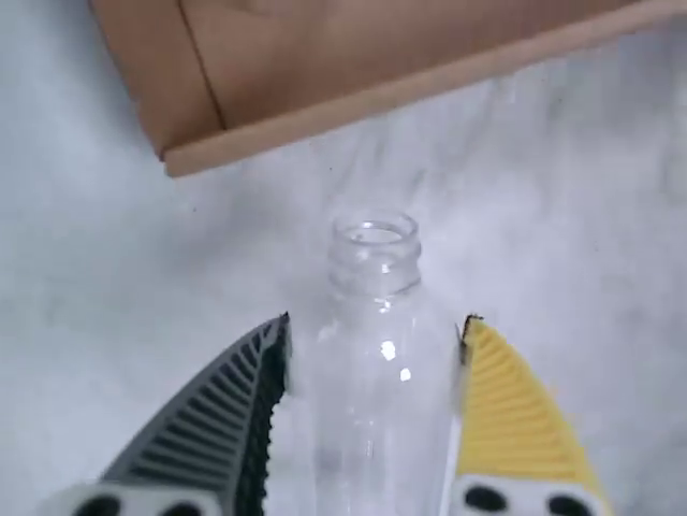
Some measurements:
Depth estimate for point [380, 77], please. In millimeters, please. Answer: It's about 139 mm away.
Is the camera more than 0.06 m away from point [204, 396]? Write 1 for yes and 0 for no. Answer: 1
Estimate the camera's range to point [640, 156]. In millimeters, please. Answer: 146 mm from the camera.
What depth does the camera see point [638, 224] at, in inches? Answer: Looks like 5.9 in.
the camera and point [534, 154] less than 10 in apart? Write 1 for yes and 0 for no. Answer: 1
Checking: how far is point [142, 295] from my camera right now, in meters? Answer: The camera is 0.163 m from point [142, 295].
